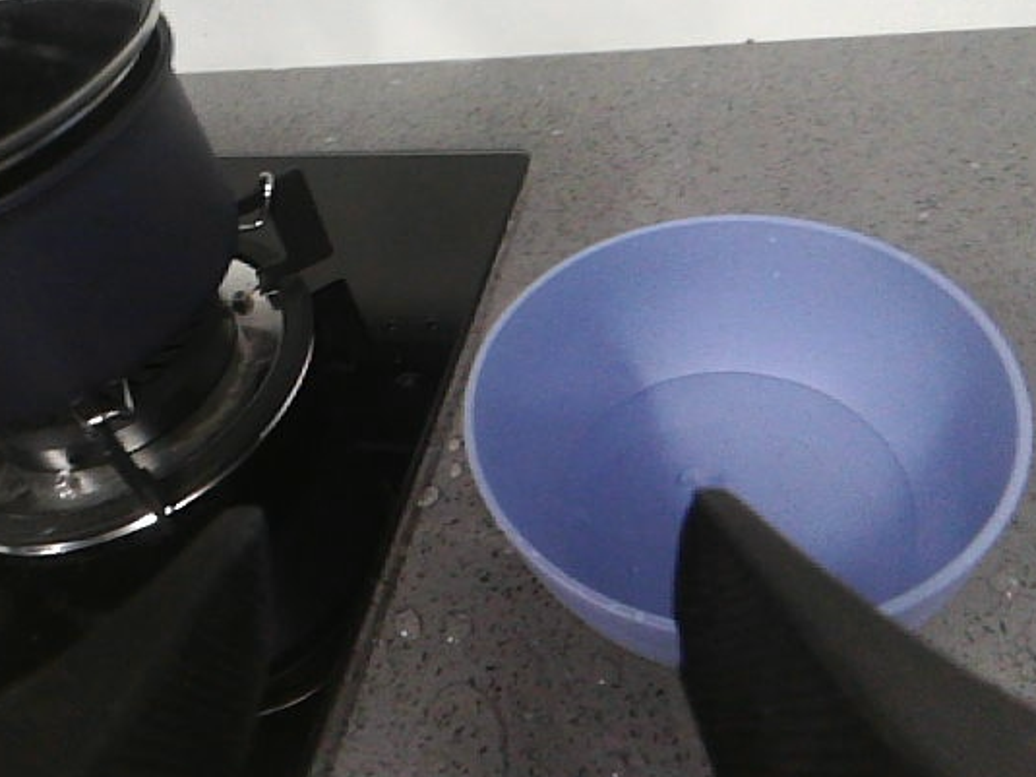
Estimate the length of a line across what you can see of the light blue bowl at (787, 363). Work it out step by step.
Real size ≈ 14.3 cm
Edge pixels: (474, 474), (1025, 386)
Apparent size = √((1025 − 474)² + (474 − 386)²) = 558 px
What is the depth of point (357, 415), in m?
0.378
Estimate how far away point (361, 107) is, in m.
0.559
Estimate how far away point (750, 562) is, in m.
0.093
